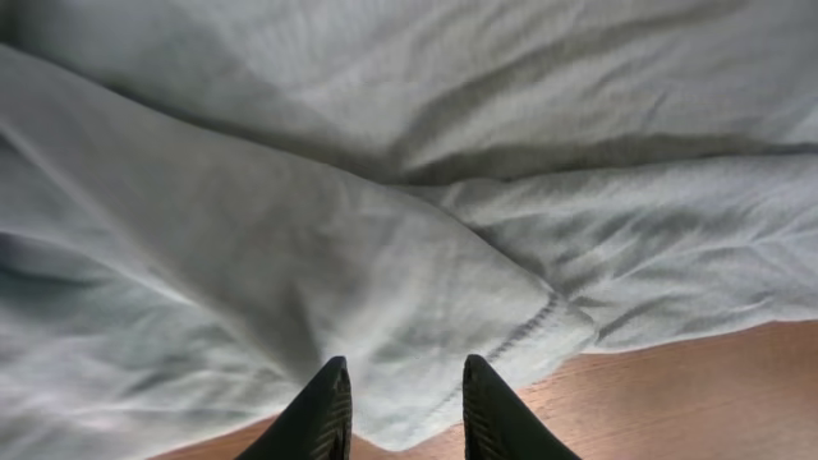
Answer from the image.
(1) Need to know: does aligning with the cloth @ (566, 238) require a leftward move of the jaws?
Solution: no
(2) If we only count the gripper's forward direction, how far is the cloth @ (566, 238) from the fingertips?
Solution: Roughly 7.4 centimetres ahead of the tips.
